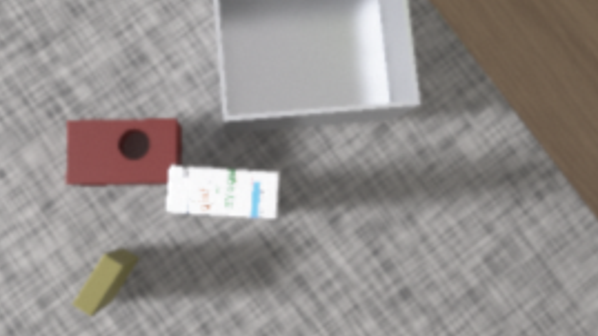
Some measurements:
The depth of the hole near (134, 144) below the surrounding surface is 1.7 cm.
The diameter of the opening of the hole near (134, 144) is 1.9 cm.
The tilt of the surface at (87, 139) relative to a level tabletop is 0°.
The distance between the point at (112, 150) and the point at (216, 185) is 12.2 cm.
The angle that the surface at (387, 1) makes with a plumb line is 1°.
